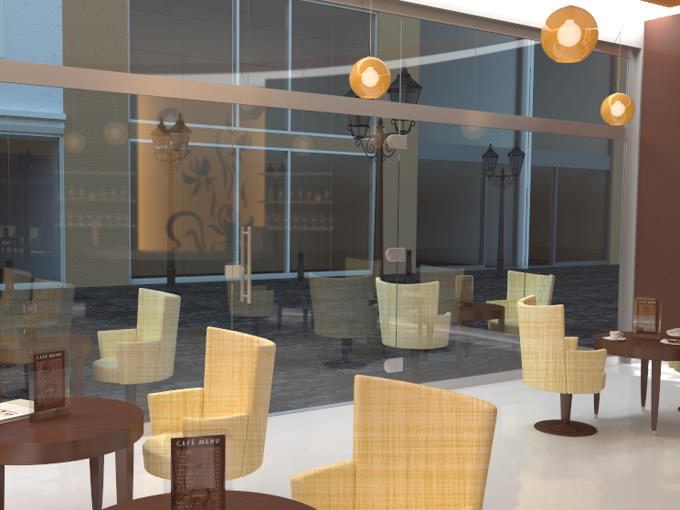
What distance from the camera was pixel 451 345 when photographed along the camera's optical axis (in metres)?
7.67

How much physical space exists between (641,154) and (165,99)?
5495 millimetres

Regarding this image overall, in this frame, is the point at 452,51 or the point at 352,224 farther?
the point at 452,51

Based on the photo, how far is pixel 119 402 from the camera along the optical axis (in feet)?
13.7

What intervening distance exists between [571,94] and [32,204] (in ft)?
18.1

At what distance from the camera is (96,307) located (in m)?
5.75

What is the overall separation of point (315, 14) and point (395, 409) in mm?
4286

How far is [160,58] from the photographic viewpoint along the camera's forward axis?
5.92 meters

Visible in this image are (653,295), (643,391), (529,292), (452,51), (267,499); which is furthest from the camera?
(653,295)

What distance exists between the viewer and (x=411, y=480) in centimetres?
321

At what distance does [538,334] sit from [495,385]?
6.49 feet

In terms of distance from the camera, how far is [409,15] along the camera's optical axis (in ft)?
23.5

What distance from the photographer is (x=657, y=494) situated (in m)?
4.85

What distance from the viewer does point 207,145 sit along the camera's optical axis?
20.2ft

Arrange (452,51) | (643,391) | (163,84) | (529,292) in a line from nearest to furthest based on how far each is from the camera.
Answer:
(163,84), (643,391), (452,51), (529,292)

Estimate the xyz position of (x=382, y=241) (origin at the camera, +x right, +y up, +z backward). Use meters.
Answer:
(0.37, 0.12, -7.15)

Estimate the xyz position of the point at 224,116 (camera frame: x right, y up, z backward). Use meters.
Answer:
(-0.89, 1.06, -6.24)

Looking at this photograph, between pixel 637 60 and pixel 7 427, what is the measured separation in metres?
7.69

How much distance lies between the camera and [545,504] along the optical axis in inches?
184

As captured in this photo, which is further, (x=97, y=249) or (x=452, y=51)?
(x=452, y=51)

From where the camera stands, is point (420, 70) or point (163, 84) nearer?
point (163, 84)

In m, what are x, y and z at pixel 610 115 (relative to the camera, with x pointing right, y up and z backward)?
(2.44, 1.26, -7.32)

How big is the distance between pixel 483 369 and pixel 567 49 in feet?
14.1
